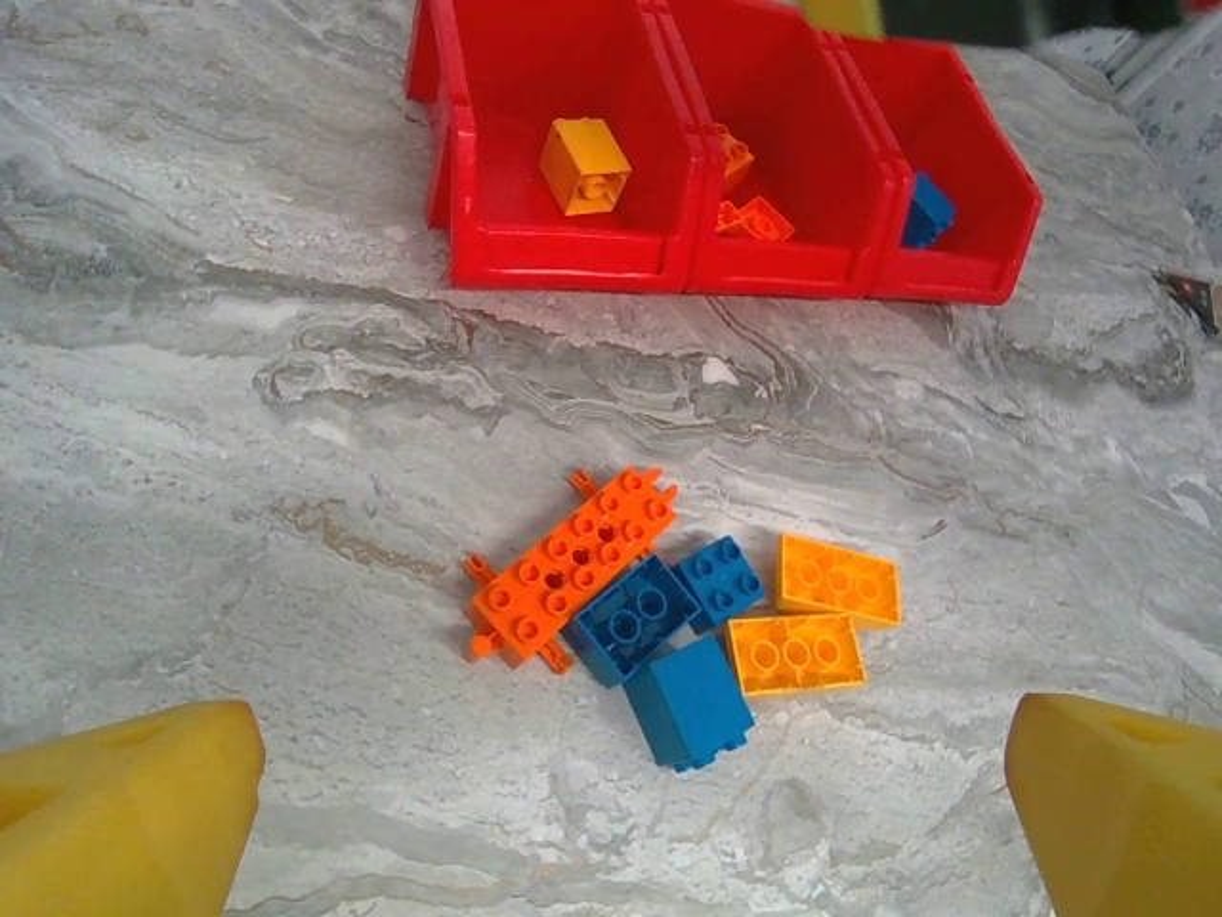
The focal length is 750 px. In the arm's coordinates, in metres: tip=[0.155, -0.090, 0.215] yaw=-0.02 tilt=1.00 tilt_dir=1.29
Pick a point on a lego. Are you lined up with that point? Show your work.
Lego: at (684, 696)
Spot straight below the gripper: (416, 824)
Gap right in the image ≈ 0.091 m
Gap up in the image ≈ 0.045 m
Image right, in the arm's axes = (cos(yaw), sin(yaw)) = (cos(-0.02), sin(-0.02)) = (1.000, -0.020)
Image up, in the arm's axes = (-sin(yaw), cos(yaw)) = (0.020, 1.000)
Move = gap right × image right + gap up × image up = 0.091 × (1.000, -0.020) + 0.045 × (0.020, 1.000) = (0.092, 0.043) m
Target = tip + move = (0.155, -0.090) + (0.092, 0.043) = (0.247, -0.047) m
Length of the move = √(0.092² + 0.043²) = 0.102 m
Lined up (within 0.02 m)? 0.102 ≥ 0.02, so no
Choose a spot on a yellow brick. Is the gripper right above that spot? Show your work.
Yellow brick: at (583, 163)
Spot straight below the gripper: (416, 824)
Gap right in the image ≈ 0.039 m
Gap up in the image ≈ 0.308 m
Image right, in the arm's axes = (cos(yaw), sin(yaw)) = (cos(-0.02), sin(-0.02)) = (1.000, -0.020)
Image up, in the arm's axes = (-sin(yaw), cos(yaw)) = (0.020, 1.000)
Move = gap right × image right + gap up × image up = 0.039 × (1.000, -0.020) + 0.308 × (0.020, 1.000) = (0.045, 0.307) m
Target = tip + move = (0.155, -0.090) + (0.045, 0.307) = (0.200, 0.217) m
Length of the move = √(0.045² + 0.307²) = 0.310 m
Lined up (within 0.02 m)? 0.310 ≥ 0.02, so no
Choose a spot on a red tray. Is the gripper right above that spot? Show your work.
Red tray: at (499, 67)
Spot straight below the gripper: (416, 824)
Gap right in the image ≈ -0.008 m (measured in the arm's xy plane; from this camera angle, the point appears right of the landing spot)
Gap up in the image ≈ 0.390 m
Image right, in the arm's axes = (cos(yaw), sin(yaw)) = (cos(-0.02), sin(-0.02)) = (1.000, -0.020)
Image up, in the arm's axes = (-sin(yaw), cos(yaw)) = (0.020, 1.000)
Move = gap right × image right + gap up × image up = -0.008 × (1.000, -0.020) + 0.390 × (0.020, 1.000) = (0.000, 0.390) m
Target = tip + move = (0.155, -0.090) + (0.000, 0.390) = (0.155, 0.300) m
Length of the move = √(0.000² + 0.390²) = 0.390 m
Lined up (within 0.02 m)? 0.390 ≥ 0.02, so no
